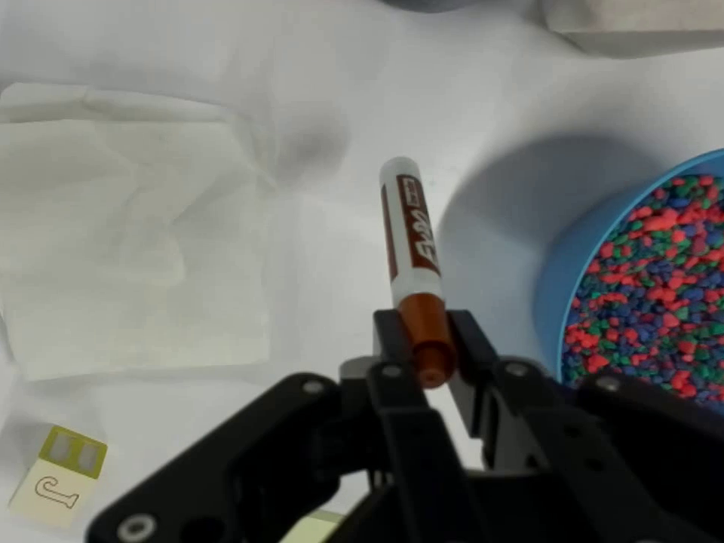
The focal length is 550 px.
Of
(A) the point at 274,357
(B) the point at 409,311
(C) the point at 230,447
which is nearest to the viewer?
(C) the point at 230,447

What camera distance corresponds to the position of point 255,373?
0.973 feet

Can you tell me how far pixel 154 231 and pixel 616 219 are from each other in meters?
0.21

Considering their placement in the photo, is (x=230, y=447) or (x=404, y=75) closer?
(x=230, y=447)

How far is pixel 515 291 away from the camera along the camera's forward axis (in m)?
0.33

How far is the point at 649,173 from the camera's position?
1.084 feet

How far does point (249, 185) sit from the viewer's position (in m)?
0.26

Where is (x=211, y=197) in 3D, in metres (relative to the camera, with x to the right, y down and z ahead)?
(-0.071, -0.035, 0.258)

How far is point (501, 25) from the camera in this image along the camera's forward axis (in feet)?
0.92

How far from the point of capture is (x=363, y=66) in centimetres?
26.6

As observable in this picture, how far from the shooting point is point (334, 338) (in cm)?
30.3

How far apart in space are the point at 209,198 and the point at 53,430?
14.2 centimetres

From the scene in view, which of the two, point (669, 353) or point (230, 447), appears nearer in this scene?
point (230, 447)

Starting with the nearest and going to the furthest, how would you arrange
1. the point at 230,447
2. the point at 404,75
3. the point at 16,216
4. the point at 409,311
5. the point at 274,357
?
1. the point at 230,447
2. the point at 409,311
3. the point at 16,216
4. the point at 404,75
5. the point at 274,357

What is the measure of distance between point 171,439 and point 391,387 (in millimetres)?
214

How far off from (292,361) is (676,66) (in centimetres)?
26.4

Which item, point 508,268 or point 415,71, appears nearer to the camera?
point 415,71

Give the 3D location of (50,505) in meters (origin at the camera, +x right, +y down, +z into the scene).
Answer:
(-0.150, 0.113, 0.257)

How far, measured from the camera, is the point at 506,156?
0.30 meters

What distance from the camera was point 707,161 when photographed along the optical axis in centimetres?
27.6

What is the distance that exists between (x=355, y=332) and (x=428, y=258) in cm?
13.4

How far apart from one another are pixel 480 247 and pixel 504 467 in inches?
8.17

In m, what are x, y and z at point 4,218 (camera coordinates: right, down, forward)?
(-0.156, -0.023, 0.232)
